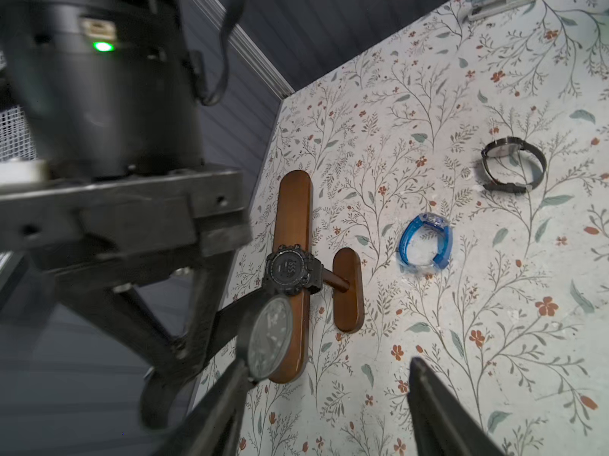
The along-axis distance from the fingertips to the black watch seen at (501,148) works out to 28.0 centimeters.
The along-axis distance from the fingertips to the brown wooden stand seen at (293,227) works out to 22.2 centimeters.
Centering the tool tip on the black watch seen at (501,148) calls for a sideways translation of 23.4 centimeters right.
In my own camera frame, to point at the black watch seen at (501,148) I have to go up.
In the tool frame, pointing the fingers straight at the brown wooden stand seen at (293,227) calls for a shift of 3.6 centimeters left and 5.5 centimeters down.
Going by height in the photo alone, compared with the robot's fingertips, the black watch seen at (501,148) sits higher.
